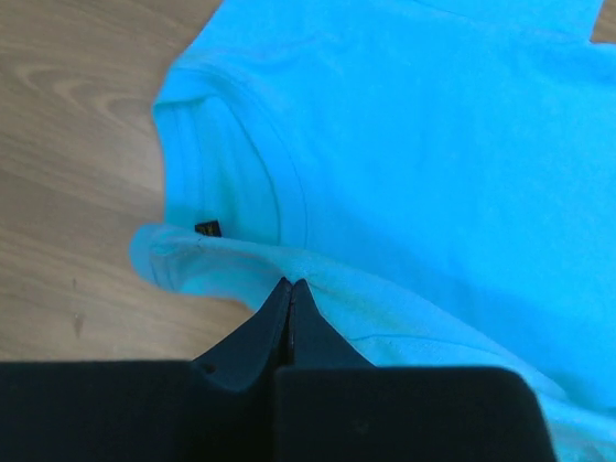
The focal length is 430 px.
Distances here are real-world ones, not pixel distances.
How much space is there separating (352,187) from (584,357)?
213 millimetres

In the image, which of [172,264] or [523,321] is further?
[523,321]

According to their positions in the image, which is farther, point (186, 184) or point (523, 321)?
point (523, 321)

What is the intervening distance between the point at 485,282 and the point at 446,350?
0.177 feet

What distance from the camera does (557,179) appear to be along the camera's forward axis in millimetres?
296

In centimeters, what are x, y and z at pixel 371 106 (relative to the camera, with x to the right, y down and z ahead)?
(4.0, -7.9, 27.3)

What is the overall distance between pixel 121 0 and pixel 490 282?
11.47 inches

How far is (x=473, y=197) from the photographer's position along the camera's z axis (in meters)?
0.288

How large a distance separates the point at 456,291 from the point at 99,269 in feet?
0.749

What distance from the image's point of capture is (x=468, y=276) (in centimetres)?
29.1

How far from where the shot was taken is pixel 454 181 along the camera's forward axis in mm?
285

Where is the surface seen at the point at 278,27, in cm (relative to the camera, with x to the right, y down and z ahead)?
(-1.8, -12.3, 25.9)

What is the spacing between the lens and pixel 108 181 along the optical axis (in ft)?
0.834

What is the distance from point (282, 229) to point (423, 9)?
0.166 m

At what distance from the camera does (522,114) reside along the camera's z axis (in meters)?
0.289

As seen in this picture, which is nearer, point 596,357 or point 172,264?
point 172,264

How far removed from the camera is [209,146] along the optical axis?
26.0 cm

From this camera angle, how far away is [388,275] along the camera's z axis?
28.2 cm

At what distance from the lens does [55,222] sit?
0.825 ft

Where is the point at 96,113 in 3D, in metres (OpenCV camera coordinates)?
(-0.123, -0.069, 0.251)

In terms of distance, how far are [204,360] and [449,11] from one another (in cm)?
27.8
